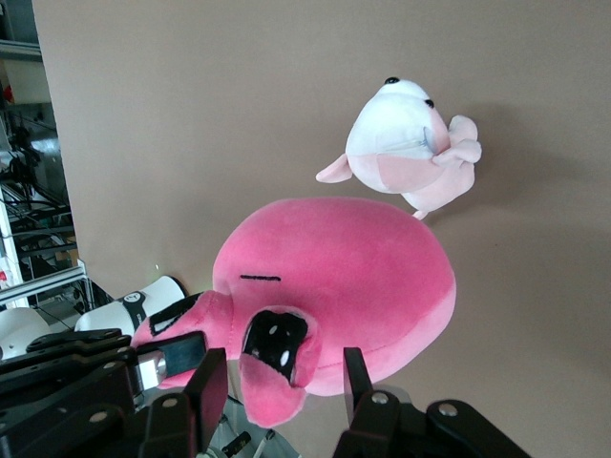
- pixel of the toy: (328, 296)
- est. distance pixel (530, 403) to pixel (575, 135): 13.8 inches
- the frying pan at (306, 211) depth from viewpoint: not in the image
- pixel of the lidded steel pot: can't see any lidded steel pot
